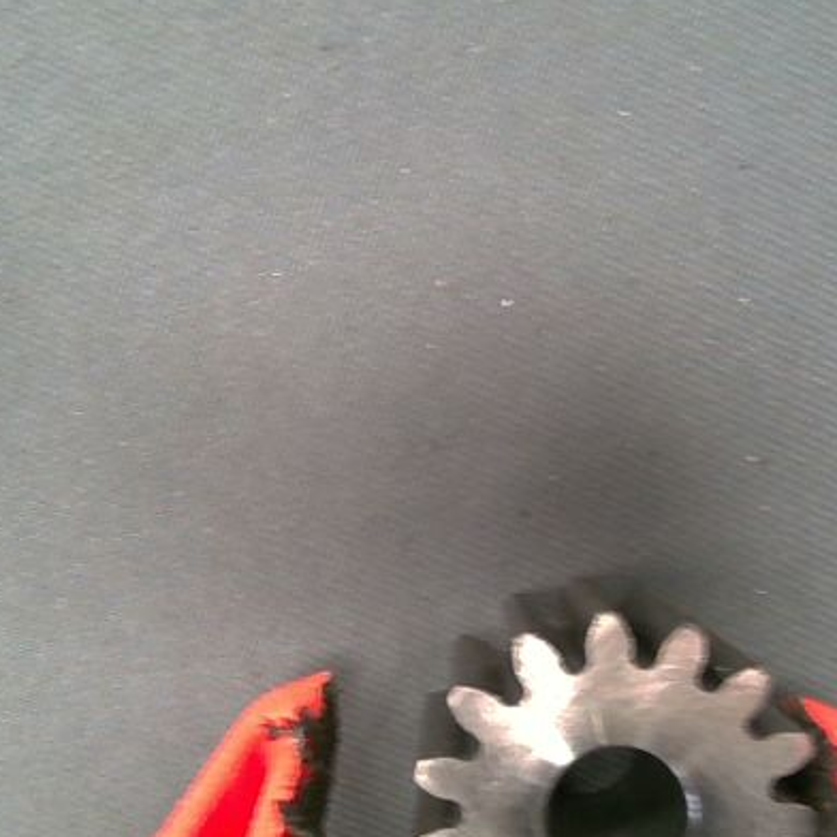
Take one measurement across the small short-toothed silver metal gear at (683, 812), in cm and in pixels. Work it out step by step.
Actual size ≈ 3.5 cm
Endpoints: (460, 812), (812, 812)
Size in pixels = 812 − 460 = 352 px
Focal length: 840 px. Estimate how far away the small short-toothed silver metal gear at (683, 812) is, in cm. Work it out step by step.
Distance = focal length × actual size / size in pixels = 840 × 3.5 / 352 = 8.4 cm
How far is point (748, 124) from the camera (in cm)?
10.5
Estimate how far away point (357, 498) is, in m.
0.107
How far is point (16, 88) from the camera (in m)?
0.103
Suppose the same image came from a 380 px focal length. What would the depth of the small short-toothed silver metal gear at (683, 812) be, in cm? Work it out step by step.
Distance = focal length × actual size / size in pixels = 380 × 3.5 / 352 = 3.8 cm
